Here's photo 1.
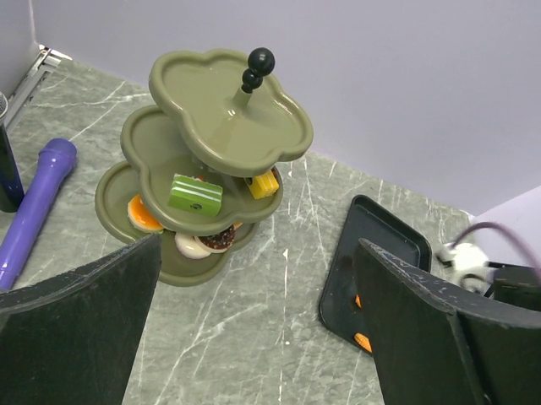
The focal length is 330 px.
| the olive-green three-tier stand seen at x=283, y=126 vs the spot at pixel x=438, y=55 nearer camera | The olive-green three-tier stand seen at x=283, y=126 |
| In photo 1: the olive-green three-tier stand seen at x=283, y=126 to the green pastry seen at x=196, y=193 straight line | 5.5 in |
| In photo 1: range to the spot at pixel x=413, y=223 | 33.6 in |
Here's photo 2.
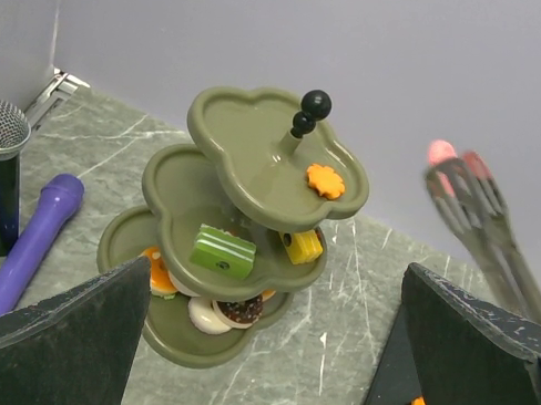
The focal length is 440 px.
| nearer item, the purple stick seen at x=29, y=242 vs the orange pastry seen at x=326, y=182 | The orange pastry |
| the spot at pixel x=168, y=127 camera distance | 30.5 in |
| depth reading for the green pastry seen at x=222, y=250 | 18.1 in |
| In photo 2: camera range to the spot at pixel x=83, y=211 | 24.0 in |
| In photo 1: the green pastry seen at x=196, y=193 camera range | 16.4 in |
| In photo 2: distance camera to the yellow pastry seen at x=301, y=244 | 20.4 in |
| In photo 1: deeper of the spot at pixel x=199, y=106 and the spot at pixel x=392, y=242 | The spot at pixel x=392, y=242 |
